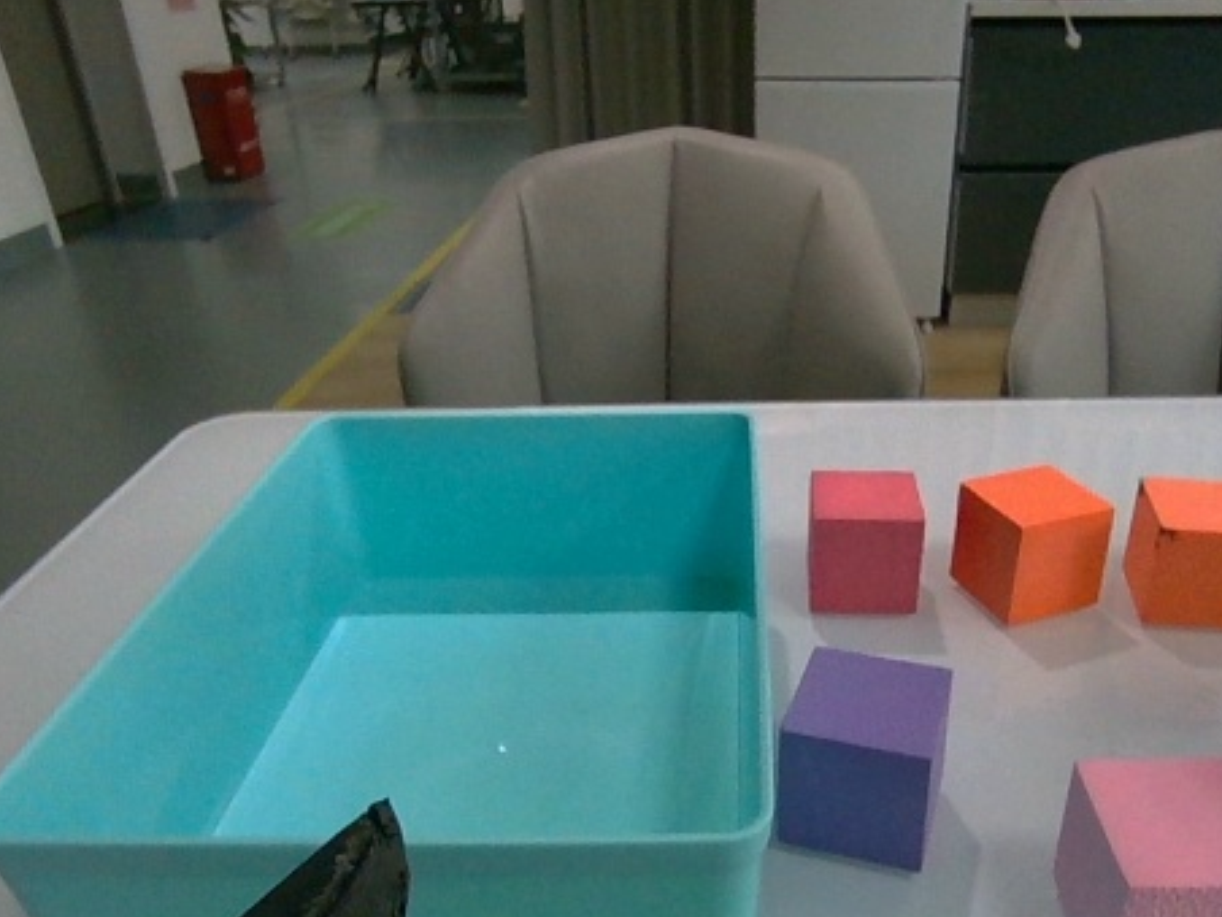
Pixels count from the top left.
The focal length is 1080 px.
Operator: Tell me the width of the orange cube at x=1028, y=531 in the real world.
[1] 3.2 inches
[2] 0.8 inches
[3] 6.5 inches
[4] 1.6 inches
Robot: [1]
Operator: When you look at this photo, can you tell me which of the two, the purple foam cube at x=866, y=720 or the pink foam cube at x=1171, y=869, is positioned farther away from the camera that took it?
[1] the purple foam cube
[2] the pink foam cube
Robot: [1]
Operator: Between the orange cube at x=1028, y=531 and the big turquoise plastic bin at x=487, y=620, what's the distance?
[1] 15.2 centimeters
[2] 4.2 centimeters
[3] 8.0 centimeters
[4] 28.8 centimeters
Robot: [4]
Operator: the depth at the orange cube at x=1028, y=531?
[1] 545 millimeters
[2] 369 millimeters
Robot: [1]
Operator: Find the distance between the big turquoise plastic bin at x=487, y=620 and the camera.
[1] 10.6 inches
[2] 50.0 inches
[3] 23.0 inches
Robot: [3]
